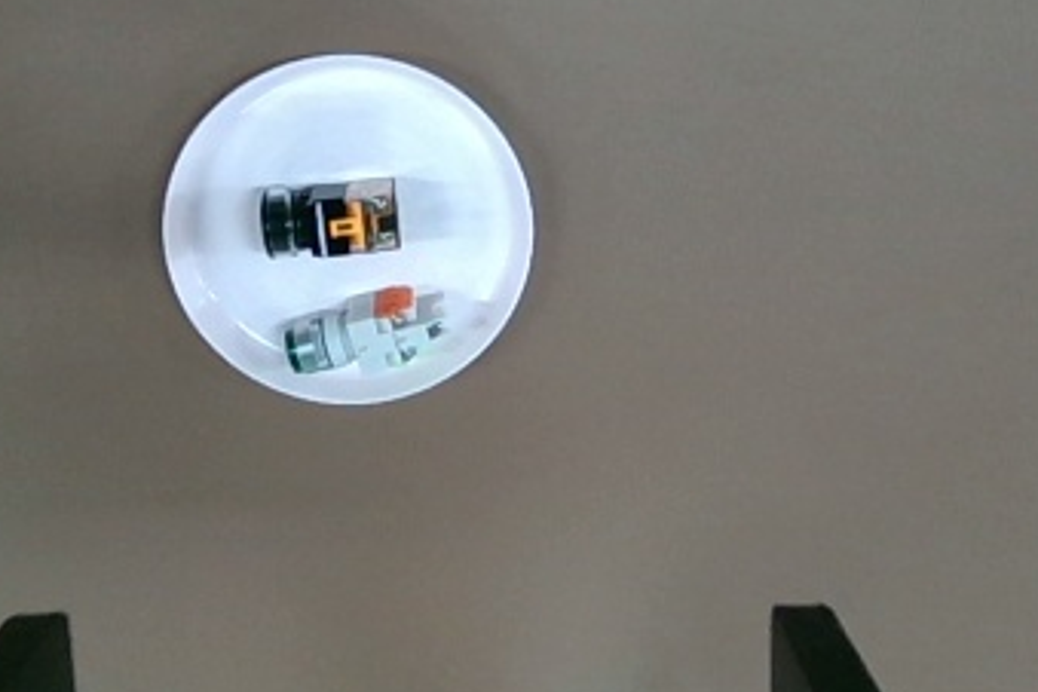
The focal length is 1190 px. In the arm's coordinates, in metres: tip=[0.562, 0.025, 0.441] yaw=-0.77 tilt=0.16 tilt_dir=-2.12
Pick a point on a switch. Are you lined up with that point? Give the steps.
Switch: pixel (332, 212)
Where the gripper would land: (437, 81)
Gap right in the image ≈ -0.052 m
Gap up in the image ≈ -0.060 m
Image right, in the arm's axes = (cos(yaw), sin(yaw)) = (cos(-0.77), sin(-0.77)) = (0.718, -0.696)
Image up, in the arm's axes = (-sin(yaw), cos(yaw)) = (0.696, 0.718)
Move = gap right × image right + gap up × image up = -0.052 × (0.718, -0.696) + (-0.060) × (0.696, 0.718) = (-0.079, -0.007) m
New position = tip + move = (0.562, 0.025) + (-0.079, -0.007) = (0.483, 0.018) m
Distance to move = √((-0.079)² + (-0.007)²) = 0.079 m
Lined up (within 0.02 m)? 0.079 ≥ 0.02, so no
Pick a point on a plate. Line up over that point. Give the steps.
Plate: pixel (405, 117)
Where the gripper would land: (437, 81)
Gap right in the image ≈ -0.016 m
Gap up in the image ≈ -0.020 m
Image right, in the arm's axes = (cos(yaw), sin(yaw)) = (cos(-0.77), sin(-0.77)) = (0.718, -0.696)
Image up, in the arm's axes = (-sin(yaw), cos(yaw)) = (0.696, 0.718)
Move = gap right × image right + gap up × image up = -0.016 × (0.718, -0.696) + (-0.020) × (0.696, 0.718) = (-0.025, -0.003) m
New position = tip + move = (0.562, 0.025) + (-0.025, -0.003) = (0.537, 0.022) m
Distance to move = √((-0.025)² + (-0.003)²) = 0.025 m
Lined up already (within 0.02 m)? 0.025 ≥ 0.02, so no
